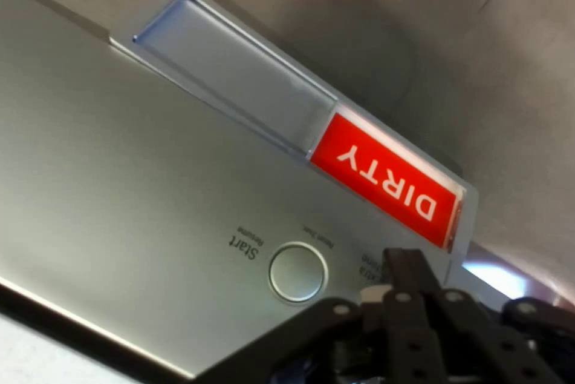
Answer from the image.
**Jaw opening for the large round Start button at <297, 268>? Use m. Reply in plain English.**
That'd be about 0.021 metres.

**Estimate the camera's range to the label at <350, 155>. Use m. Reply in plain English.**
0.205 metres, roughly.

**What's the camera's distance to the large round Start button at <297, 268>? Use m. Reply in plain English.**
It's roughly 0.165 metres from the lens.

